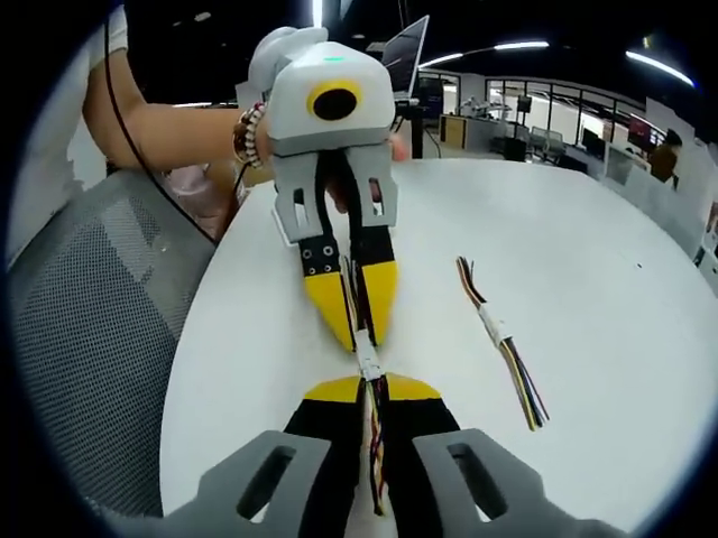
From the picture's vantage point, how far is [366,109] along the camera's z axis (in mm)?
109

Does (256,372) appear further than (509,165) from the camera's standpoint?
No

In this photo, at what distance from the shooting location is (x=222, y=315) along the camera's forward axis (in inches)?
7.05

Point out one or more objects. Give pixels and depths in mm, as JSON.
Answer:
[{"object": "white connector", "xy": [366, 359], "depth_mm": 131}]

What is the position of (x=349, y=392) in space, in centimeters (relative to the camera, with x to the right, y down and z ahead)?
(-0.8, 5.1, 9.1)

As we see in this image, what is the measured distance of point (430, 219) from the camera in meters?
0.283

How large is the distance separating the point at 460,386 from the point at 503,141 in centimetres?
516.6

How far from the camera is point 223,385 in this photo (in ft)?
0.422

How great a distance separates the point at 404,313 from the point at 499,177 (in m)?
0.433

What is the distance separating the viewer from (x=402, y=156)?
0.156 meters

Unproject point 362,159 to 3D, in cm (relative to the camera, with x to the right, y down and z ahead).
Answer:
(-0.3, -7.4, 14.4)

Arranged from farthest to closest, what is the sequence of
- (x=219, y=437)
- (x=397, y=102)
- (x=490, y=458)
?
(x=397, y=102) → (x=219, y=437) → (x=490, y=458)

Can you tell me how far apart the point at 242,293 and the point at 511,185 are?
490 mm

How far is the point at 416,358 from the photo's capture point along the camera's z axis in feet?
0.466

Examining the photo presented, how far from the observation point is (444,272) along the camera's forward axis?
0.667 ft

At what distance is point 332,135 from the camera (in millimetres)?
125

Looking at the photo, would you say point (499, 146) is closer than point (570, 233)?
No

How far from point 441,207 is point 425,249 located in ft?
0.350
